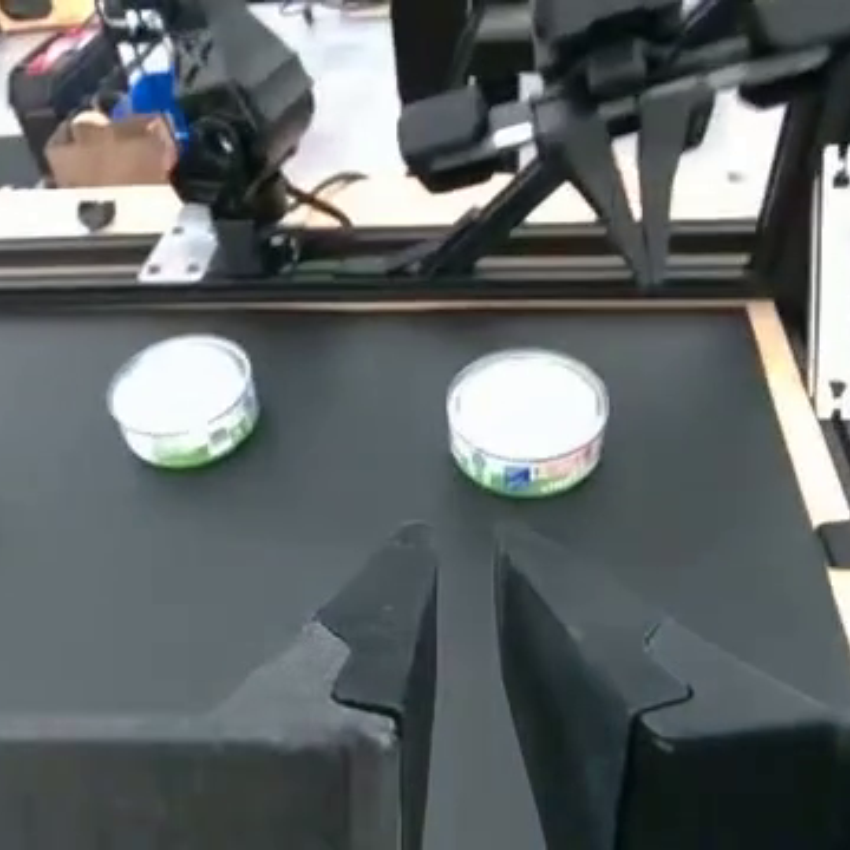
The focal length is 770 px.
Would the horizontal pixel coordinate of the centre be larger than that of the white-topped tin at (180, 397)? Return JSON. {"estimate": "yes"}
Suppose you trimmed away the right half of the picture. Would most of the white-topped tin at (180, 397) remain? Return JSON. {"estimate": "yes"}
